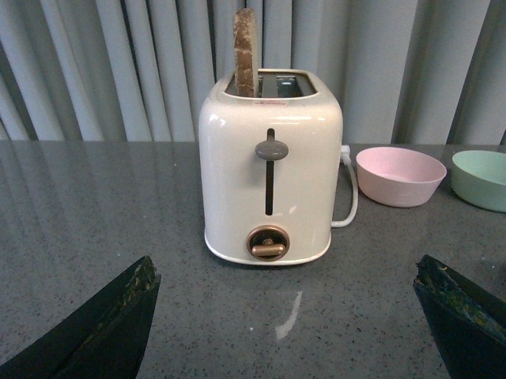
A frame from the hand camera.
* **forward reach from the jaw tips to the toaster at pixel (269, 148):** 132 millimeters
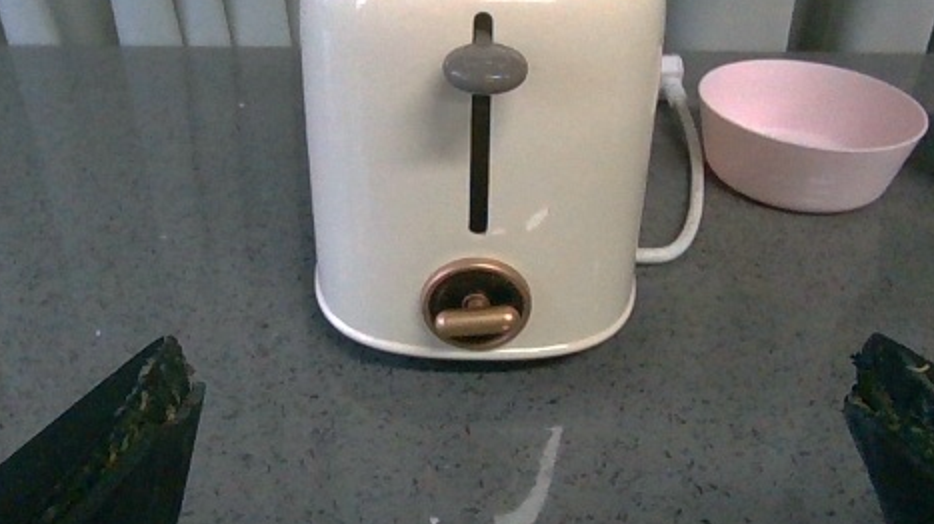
* **forward reach from the jaw tips to the toaster at pixel (481, 59):** 133 millimeters
